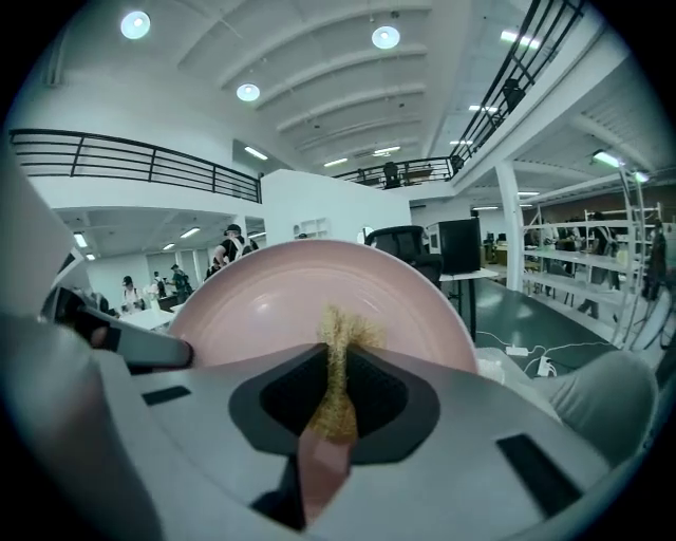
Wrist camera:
* **the plate seen at [264, 308] depth value:** 14.0 centimetres.
